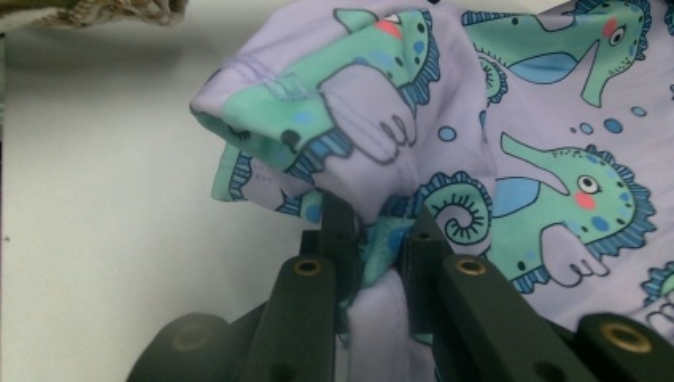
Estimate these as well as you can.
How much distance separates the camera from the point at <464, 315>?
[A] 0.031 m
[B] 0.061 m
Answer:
[B]
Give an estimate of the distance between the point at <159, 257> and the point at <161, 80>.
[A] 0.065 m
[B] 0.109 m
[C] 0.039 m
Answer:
[B]
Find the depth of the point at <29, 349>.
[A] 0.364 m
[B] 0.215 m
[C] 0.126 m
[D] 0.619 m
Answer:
[C]
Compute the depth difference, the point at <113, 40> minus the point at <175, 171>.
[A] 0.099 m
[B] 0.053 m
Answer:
[B]
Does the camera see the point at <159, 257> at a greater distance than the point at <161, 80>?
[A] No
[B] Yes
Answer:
[A]
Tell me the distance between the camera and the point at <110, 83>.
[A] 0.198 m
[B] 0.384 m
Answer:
[A]
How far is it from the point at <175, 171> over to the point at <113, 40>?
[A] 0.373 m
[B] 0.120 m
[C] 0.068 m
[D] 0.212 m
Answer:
[B]
